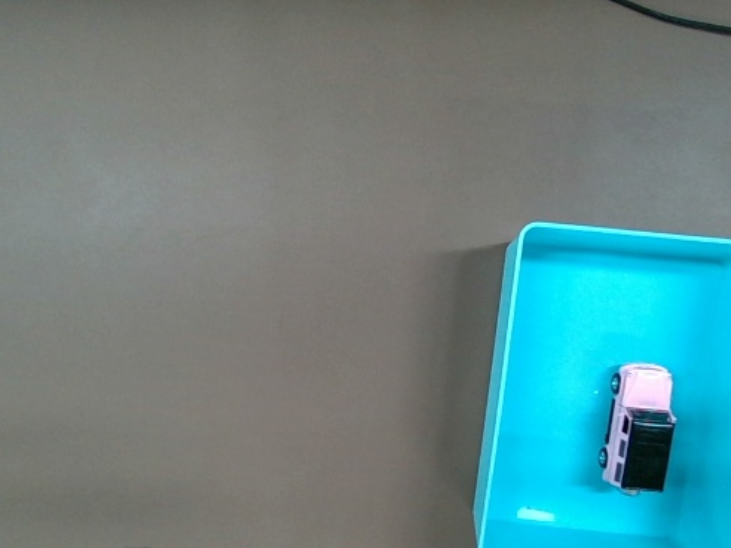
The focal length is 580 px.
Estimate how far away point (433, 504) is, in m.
0.60
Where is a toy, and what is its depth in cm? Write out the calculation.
Position in the image: (635, 452)
Endpoints: (628, 493), (649, 364)
Size in pixels = √((649 - 628)² + (493 - 364)²) = 131 px
True size ≈ 12.6 cm
Distance = focal length × true size / size in pixels = 580 × 12.6 / 131 = 55.8 cm
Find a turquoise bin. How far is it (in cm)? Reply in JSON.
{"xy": [595, 299], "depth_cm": 56.7}
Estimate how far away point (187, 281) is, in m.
0.58
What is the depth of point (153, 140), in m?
0.56
